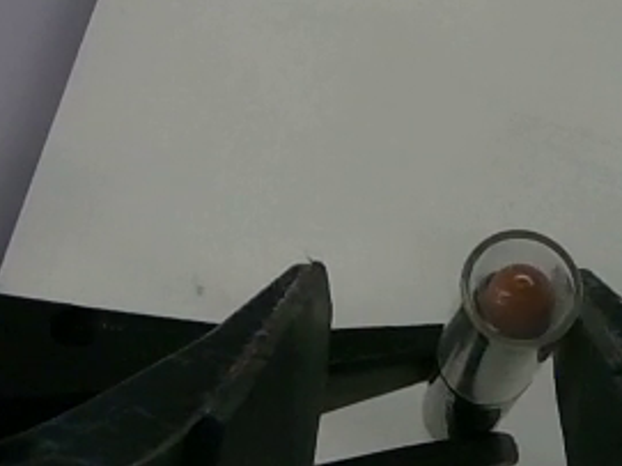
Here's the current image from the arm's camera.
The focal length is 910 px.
Operator: What's the distance to pixel (586,10) from the camera position? [centimeters]
Robot: 43.7cm.
Operator: Compare the depth of pixel (368,315) and pixel (281,90). Which is farther?
Robot: Pixel (281,90).
Operator: Need depth of pixel (152,283) from the camera. [centimeters]
Robot: 67.2cm.
Operator: Guess how far pixel (517,189) is from the lens. [centimeters]
Robot: 45.1cm.
Operator: Which one is closer up, pixel (343,368) or pixel (411,242)?
Robot: Pixel (343,368).
